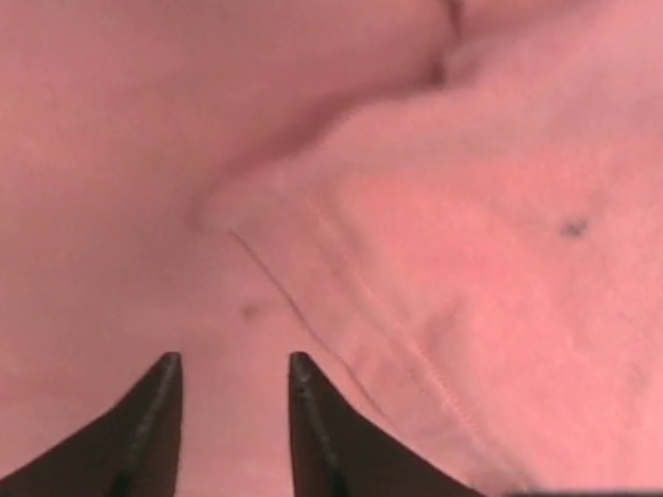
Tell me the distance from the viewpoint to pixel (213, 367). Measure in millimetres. 198 millimetres
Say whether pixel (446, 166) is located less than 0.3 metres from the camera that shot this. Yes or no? yes
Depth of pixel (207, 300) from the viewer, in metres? 0.190 metres
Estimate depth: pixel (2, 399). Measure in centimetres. 19.4 centimetres
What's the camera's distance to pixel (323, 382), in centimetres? 12.4 centimetres
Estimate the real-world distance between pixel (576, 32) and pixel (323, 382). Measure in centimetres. 10.6 centimetres
